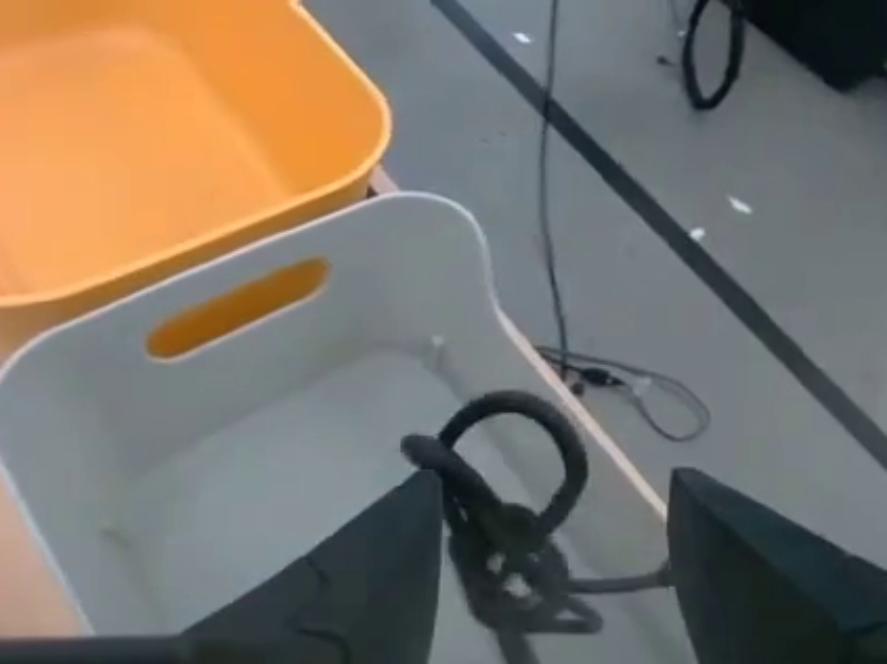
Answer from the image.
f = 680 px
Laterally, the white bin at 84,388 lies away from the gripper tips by 120 millimeters left.
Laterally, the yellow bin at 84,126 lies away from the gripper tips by 187 millimeters left.
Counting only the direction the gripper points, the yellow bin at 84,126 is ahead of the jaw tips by 211 millimeters.
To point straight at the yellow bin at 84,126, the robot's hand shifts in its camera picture up.
